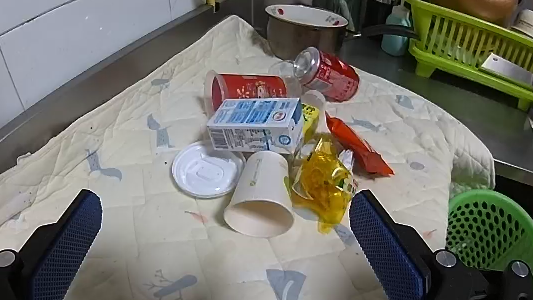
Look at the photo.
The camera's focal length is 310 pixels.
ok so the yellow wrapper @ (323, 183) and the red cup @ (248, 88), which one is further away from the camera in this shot red cup
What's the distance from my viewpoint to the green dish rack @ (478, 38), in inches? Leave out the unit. 18.9
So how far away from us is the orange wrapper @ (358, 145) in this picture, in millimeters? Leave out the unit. 357
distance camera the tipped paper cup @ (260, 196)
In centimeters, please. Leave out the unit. 29.8
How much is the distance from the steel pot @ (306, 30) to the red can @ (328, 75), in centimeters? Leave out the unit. 15.5
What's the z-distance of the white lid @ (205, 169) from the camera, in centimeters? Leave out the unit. 41.1
